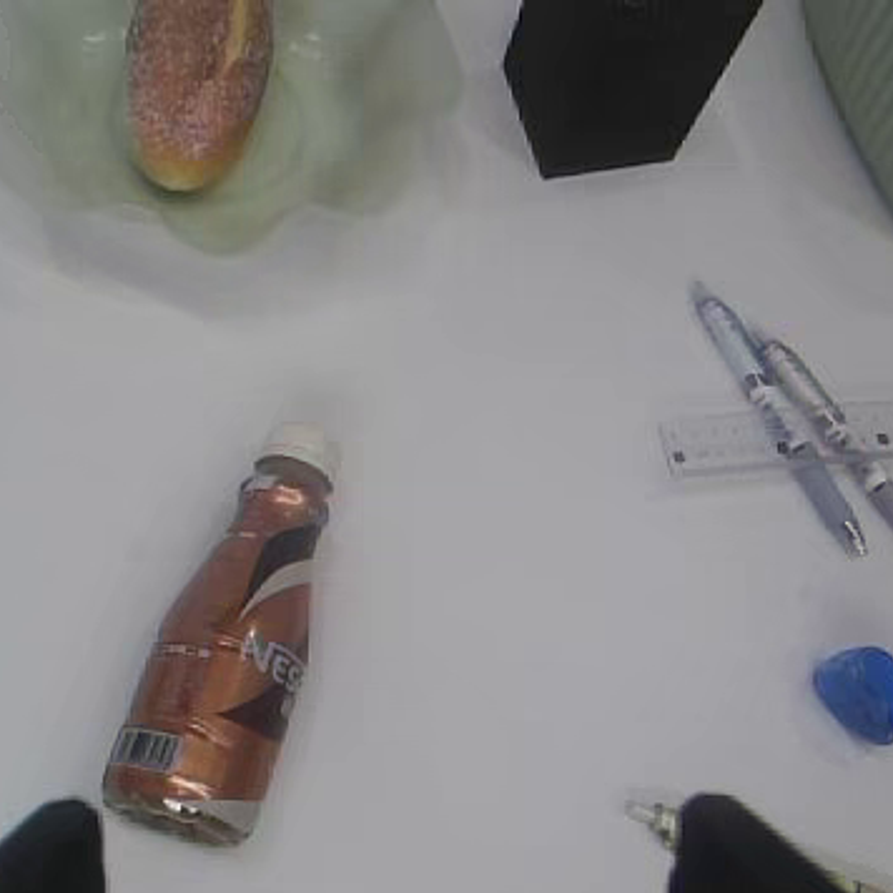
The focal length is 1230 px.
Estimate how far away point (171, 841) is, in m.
0.469
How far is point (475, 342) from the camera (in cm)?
56.9
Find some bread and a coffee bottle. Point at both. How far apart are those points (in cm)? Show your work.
Bread: at (194, 76), depth ≈ 53.0 cm
Coffee bottle: at (232, 671), depth ≈ 43.9 cm
Difference across the image ≈ 24.8 cm
Depth difference = 53.0 - 43.9 = 9.1 cm
Total distance = √(difference across the image² + depth difference²) = √(24.8² + 9.1²) = 26.4 cm
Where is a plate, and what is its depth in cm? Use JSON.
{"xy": [51, 141], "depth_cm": 55.5}
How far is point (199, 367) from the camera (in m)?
0.544
